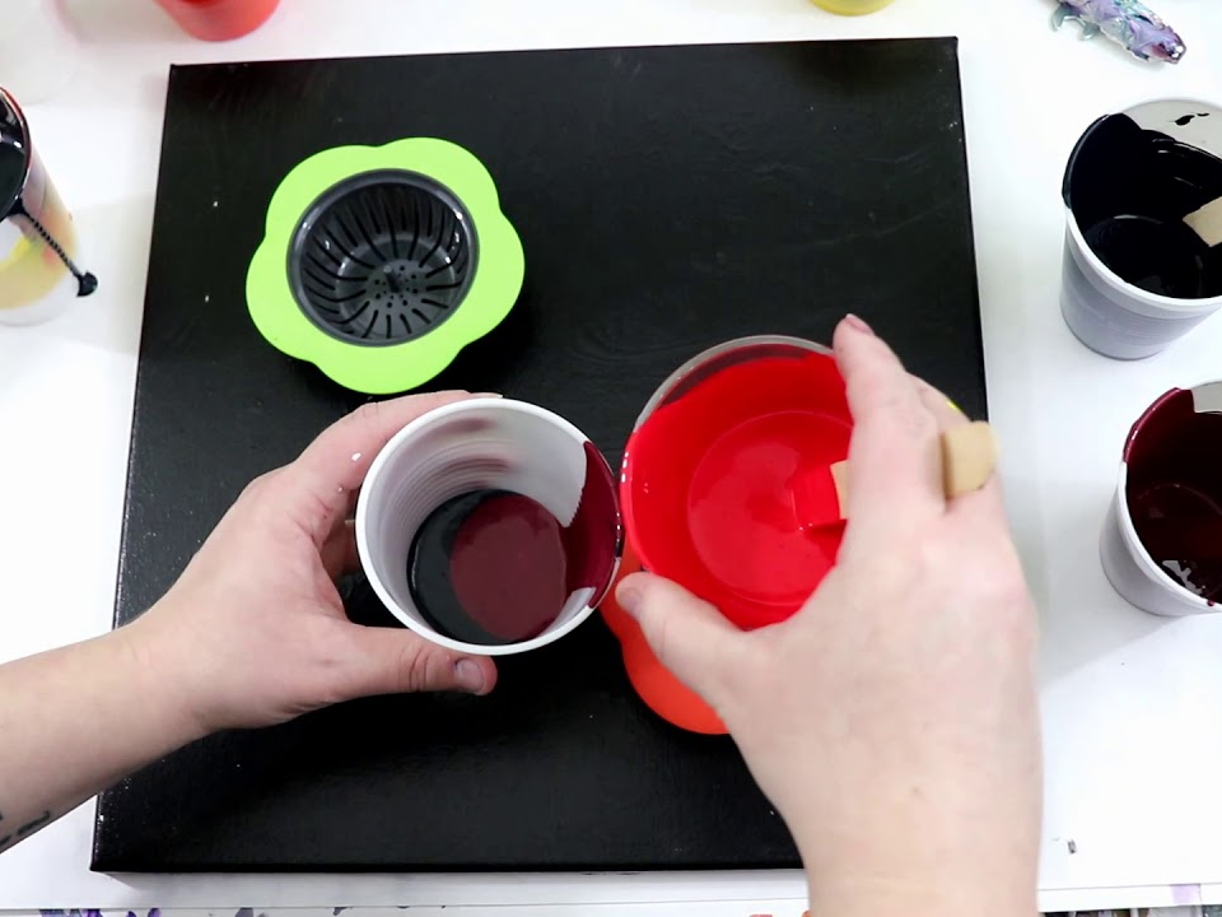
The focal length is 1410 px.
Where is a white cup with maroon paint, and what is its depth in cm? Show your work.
Position in the image: (489, 526)
Endpoints: (355, 510), (620, 545)
Size in pixels = sqrt((620 - 355)^2 + (545 - 510)^2) = 267 px
Actual size ≈ 9.1 cm
Depth = focal length * actual size / size in pixels = 1410 * 9.1 / 267 = 48.1 cm
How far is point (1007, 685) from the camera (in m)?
0.367
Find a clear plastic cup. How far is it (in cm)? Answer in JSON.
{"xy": [0, 247], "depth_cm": 51.2}
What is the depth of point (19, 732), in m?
0.446
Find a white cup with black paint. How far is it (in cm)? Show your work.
Position in the image: (1148, 227)
Endpoints: (1105, 354), (1209, 103)
Size in pixels = sqrt((1209 - 1105)^2 + (354 - 103)^2) = 272 px
Actual size ≈ 9.8 cm
Depth = focal length * actual size / size in pixels = 1410 * 9.8 / 272 = 50.8 cm
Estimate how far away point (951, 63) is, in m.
0.562
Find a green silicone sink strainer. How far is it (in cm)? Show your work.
Position in the image: (386, 261)
Endpoints: (255, 317), (503, 215)
Size in pixels = sqrt((503 - 255)^2 + (317 - 215)^2) = 268 px
Actual size ≈ 9.9 cm
Depth = focal length * actual size / size in pixels = 1410 * 9.9 / 268 = 52.1 cm
